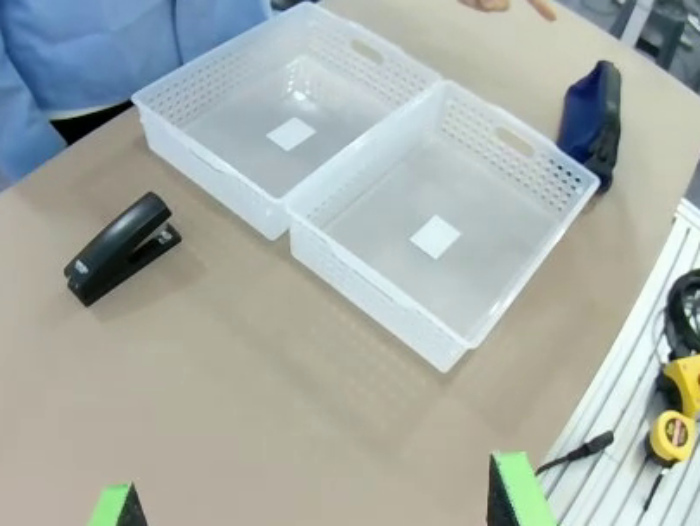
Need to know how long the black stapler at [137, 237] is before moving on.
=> 11.7 centimeters.
